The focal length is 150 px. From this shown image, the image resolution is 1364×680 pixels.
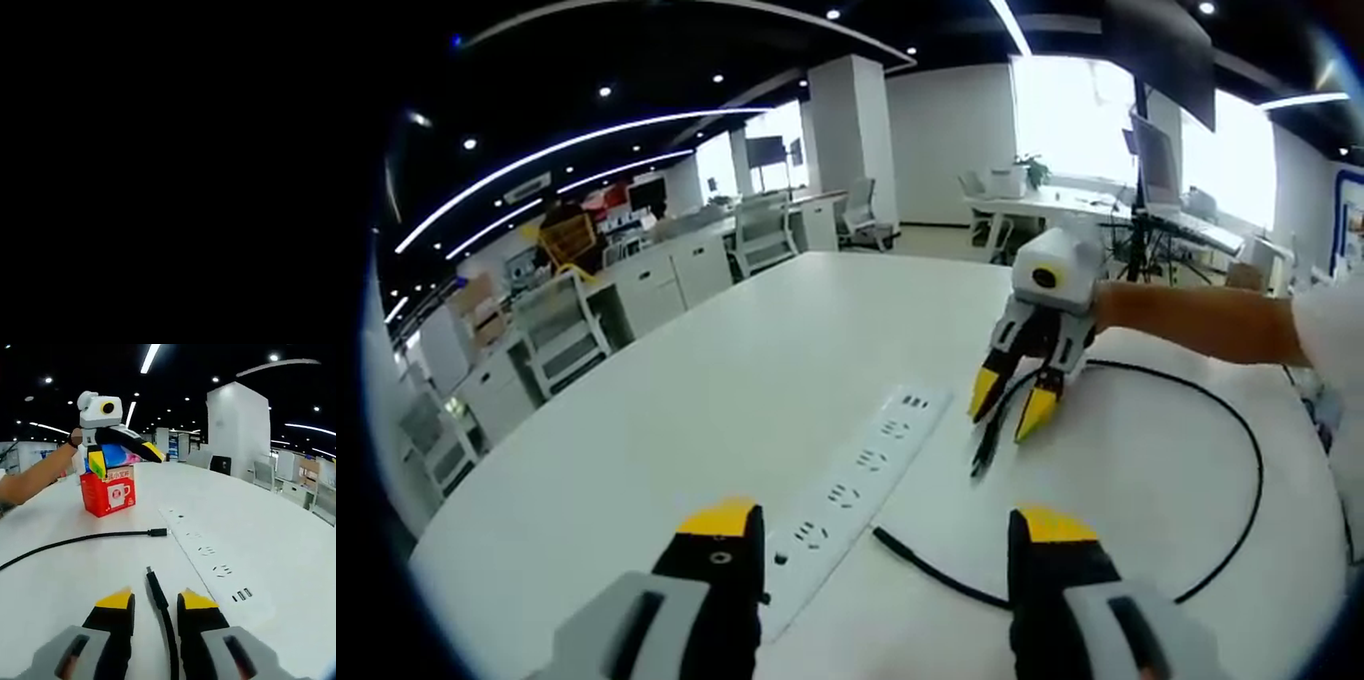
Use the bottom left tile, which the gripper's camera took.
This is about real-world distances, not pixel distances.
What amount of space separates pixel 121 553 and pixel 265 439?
3.395 meters

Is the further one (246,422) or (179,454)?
(179,454)

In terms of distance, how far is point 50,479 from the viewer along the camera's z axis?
0.980 ft

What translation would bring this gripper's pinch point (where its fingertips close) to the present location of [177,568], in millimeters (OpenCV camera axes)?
(13, 7, 49)

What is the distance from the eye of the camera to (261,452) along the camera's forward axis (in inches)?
94.71

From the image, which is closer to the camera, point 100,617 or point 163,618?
point 100,617

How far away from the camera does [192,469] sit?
1095 mm

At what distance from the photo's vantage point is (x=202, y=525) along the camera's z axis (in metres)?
0.278

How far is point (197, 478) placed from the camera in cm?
73.6

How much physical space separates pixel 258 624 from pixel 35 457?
668.7 centimetres

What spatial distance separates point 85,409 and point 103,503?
0.676ft

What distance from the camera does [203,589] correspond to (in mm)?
143

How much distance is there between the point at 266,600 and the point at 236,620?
0.049 m

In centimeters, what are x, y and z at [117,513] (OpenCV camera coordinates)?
(-11.4, 0.2, 32.0)

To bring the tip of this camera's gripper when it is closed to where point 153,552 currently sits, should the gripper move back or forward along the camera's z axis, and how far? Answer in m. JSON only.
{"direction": "forward", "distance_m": 0.077}

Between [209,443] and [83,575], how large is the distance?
3.587m

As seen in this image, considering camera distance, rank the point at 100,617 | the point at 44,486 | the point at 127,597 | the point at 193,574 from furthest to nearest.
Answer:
the point at 44,486, the point at 193,574, the point at 127,597, the point at 100,617

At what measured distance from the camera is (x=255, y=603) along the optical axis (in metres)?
0.117

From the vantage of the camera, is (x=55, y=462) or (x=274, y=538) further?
(x=55, y=462)

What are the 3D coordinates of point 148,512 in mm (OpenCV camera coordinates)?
(-44, 1, 327)

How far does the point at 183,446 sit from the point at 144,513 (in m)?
6.212

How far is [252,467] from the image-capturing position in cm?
248.0

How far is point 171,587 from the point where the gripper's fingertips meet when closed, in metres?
0.028

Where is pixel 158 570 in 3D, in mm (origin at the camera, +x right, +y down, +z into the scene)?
(-11, 71, 169)

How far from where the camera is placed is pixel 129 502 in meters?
0.354

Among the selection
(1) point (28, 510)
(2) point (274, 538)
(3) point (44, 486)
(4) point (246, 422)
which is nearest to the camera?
(2) point (274, 538)

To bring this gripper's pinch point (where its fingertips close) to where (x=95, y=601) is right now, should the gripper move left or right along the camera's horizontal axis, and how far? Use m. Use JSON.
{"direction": "left", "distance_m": 0.072}
